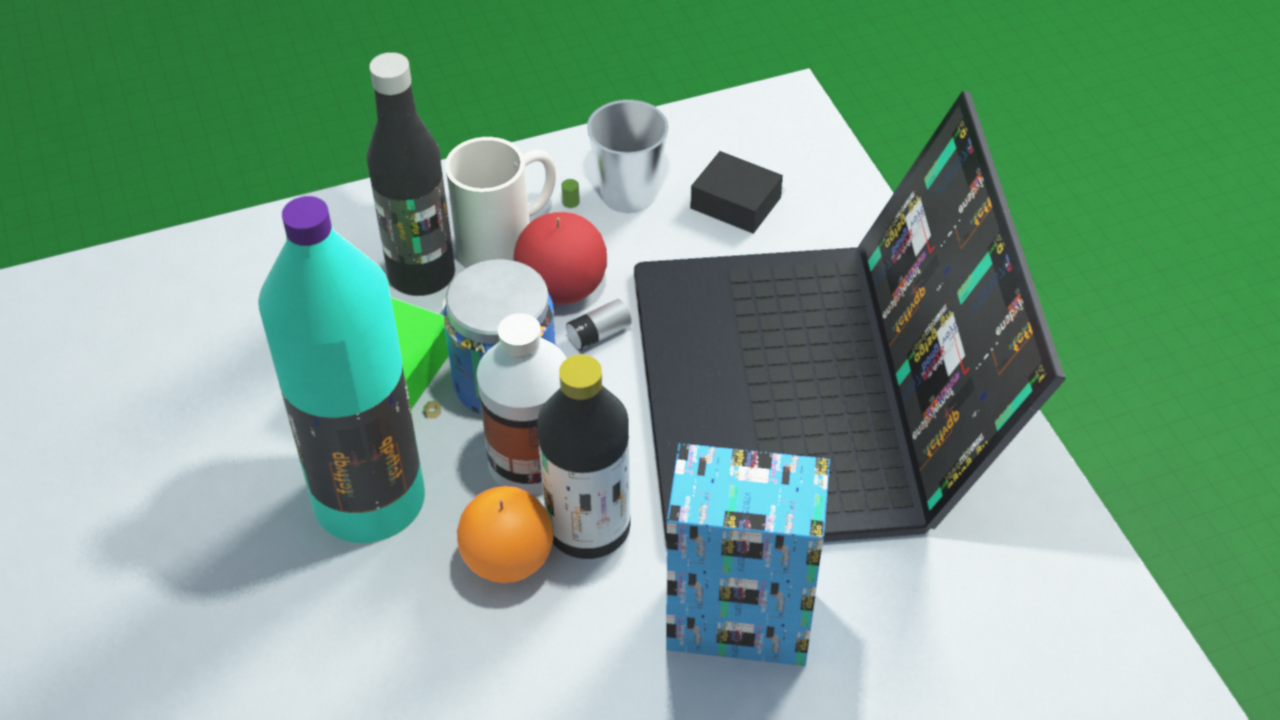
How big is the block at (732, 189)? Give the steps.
True span: about 7.4 cm
Opposite edges: (698, 176), (774, 206)
Apparent span = sqrt((774 - 698)^2 + (206 - 176)^2) = 82 px
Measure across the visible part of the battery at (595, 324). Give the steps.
True span: about 5.4 cm
Opposite edges: (570, 337), (627, 310)
Apparent span = sqrt((627 - 570)^2 + (337 - 310)^2) = 63 px
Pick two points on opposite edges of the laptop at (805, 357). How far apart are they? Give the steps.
True span: about 32.7 cm
Opposite edges: (649, 410), (1033, 282)
Apparent span = sqrt((1033 - 649)^2 + (410 - 282)^2) = 405 px
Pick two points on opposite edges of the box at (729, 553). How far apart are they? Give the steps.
True span: about 10.1 cm
Opposite edges: (667, 547), (819, 562)
Apparent span = sqrt((819 - 667)^2 + (562 - 547)^2) = 153 px
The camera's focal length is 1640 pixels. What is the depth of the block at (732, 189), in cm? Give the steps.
Distance from the camera = focal length * true span / apparent span = 1640 * 7.4 / 82 = 148.0 cm
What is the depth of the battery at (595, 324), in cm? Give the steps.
Distance from the camera = focal length * true span / apparent span = 1640 * 5.4 / 63 = 140.6 cm
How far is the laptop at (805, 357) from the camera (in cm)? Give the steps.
Distance from the camera = focal length * true span / apparent span = 1640 * 32.7 / 405 = 132.4 cm
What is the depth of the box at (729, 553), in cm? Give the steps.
Distance from the camera = focal length * true span / apparent span = 1640 * 10.1 / 153 = 108.3 cm
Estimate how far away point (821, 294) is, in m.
1.41
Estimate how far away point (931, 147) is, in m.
1.35
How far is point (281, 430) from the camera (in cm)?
133.3
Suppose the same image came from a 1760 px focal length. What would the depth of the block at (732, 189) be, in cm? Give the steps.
Distance from the camera = focal length * true span / apparent span = 1760 * 7.4 / 82 = 158.8 cm
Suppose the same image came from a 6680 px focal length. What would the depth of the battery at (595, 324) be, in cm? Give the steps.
Distance from the camera = focal length * true span / apparent span = 6680 * 5.4 / 63 = 572.6 cm
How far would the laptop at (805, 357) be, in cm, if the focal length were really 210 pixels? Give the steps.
Distance from the camera = focal length * true span / apparent span = 210 * 32.7 / 405 = 17.0 cm
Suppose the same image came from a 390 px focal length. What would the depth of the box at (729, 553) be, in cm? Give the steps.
Distance from the camera = focal length * true span / apparent span = 390 * 10.1 / 153 = 25.7 cm
